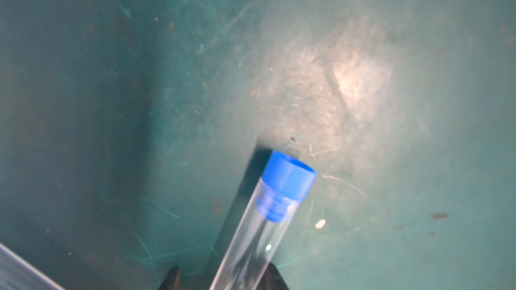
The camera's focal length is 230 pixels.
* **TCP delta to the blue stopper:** right: 0.8 inches, up: 1.6 inches, forward: 0.0 inches
